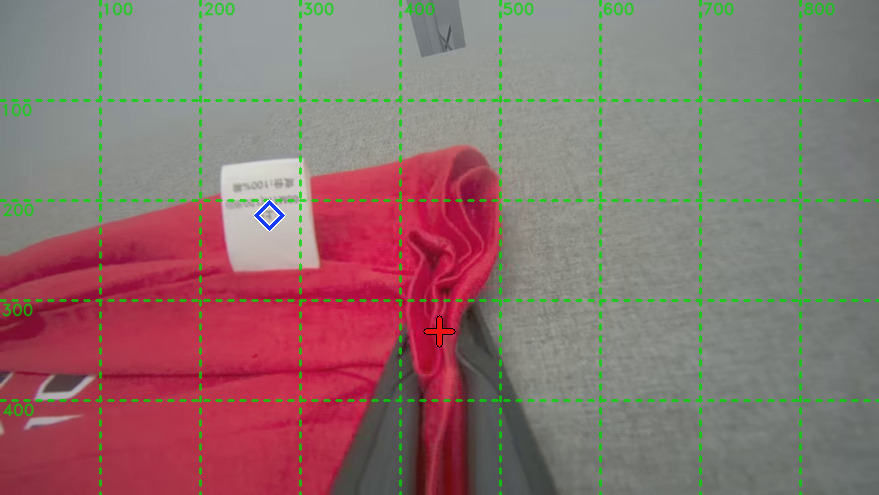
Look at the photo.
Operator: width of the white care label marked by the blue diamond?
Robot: For the white care label marked by the blue diamond, the width is 2.7cm.
